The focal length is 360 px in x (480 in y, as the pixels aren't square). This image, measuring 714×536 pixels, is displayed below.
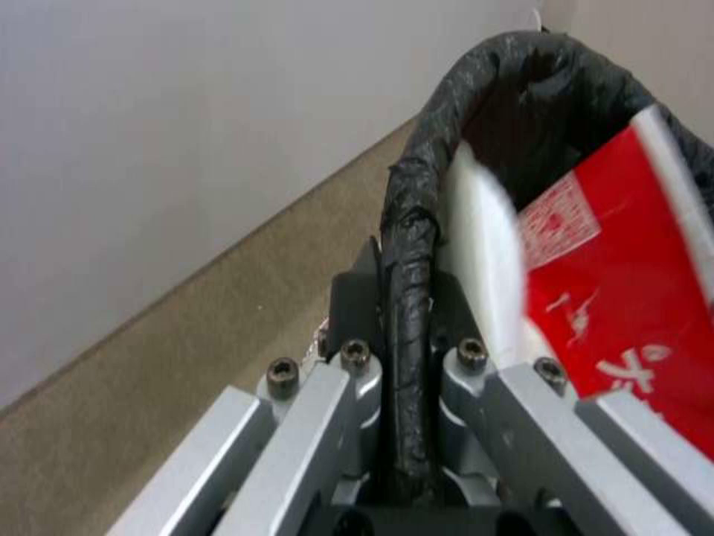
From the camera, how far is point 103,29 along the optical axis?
0.30 m

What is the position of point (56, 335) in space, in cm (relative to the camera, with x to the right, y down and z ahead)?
(-36.5, 6.1, 43.4)

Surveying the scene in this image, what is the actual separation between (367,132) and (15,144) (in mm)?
553

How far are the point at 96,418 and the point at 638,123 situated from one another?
574mm

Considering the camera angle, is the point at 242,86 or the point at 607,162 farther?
the point at 242,86

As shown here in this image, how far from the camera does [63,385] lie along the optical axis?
465mm

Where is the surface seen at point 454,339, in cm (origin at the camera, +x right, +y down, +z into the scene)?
(2.6, 1.5, 10.1)

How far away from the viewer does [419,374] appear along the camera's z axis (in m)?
0.10

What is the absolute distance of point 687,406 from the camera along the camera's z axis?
155 mm

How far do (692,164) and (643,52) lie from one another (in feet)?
4.18

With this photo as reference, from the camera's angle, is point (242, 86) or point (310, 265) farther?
point (310, 265)

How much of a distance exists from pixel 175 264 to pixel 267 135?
19.3 cm

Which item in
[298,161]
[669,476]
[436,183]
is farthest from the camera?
[298,161]

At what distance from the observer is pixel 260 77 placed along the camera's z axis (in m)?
0.46

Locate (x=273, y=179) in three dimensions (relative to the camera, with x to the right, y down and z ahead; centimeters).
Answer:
(-13.8, -10.6, 58.9)

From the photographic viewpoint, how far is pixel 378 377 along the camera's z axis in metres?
0.09

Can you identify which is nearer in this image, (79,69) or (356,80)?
(79,69)

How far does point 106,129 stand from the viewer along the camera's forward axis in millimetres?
347

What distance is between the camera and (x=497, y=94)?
144 millimetres

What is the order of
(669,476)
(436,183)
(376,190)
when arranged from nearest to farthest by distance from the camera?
(669,476) → (436,183) → (376,190)

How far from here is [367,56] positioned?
612 mm

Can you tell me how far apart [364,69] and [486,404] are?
0.60m

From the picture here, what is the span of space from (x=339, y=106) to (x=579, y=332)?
0.52m
